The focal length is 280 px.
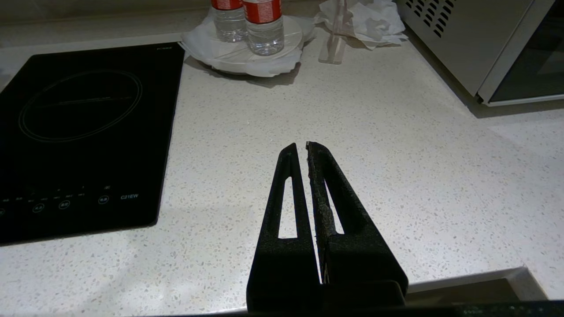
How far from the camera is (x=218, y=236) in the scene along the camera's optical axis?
32.1 centimetres

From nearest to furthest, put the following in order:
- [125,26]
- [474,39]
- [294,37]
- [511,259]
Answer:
1. [511,259]
2. [474,39]
3. [294,37]
4. [125,26]

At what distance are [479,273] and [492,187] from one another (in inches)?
4.86

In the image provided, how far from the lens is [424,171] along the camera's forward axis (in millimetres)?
374

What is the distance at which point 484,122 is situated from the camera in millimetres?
431

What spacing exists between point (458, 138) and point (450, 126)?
0.027m

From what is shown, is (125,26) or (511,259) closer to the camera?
(511,259)

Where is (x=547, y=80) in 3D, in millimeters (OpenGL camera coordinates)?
(372, 112, -395)

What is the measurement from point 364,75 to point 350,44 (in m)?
0.107

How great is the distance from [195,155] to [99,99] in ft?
0.734

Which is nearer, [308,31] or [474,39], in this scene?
[474,39]

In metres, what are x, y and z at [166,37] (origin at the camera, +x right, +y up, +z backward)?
(-0.248, 0.263, -0.607)

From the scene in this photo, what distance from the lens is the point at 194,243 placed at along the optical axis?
12.45 inches

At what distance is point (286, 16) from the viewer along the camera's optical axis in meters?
0.572

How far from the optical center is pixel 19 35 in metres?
0.596

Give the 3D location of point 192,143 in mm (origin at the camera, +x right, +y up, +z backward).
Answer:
(-131, 24, -415)

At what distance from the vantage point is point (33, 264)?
0.305 meters

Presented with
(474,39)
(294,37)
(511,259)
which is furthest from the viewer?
(294,37)

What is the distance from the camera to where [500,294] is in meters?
0.316

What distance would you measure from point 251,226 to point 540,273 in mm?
305

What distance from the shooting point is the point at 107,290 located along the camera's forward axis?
11.28 inches

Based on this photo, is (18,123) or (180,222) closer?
(180,222)

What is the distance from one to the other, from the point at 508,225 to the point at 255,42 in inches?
17.64
